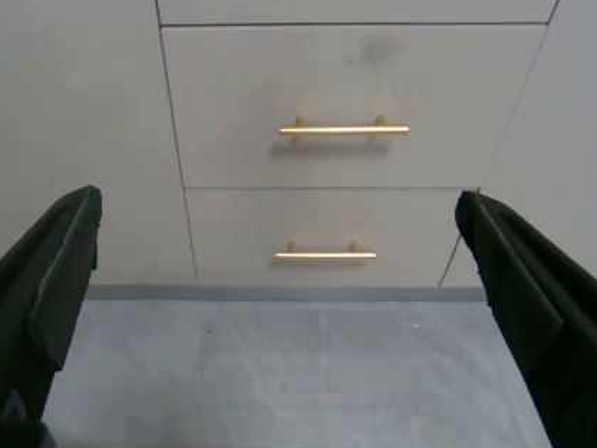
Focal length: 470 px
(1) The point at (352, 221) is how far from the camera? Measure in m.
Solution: 0.689
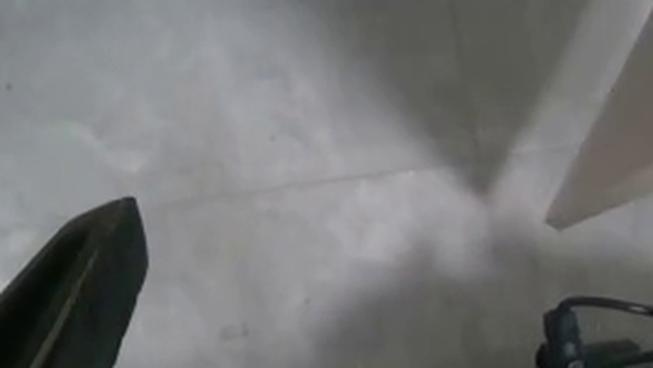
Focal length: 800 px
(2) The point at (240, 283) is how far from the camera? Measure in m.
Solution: 0.772
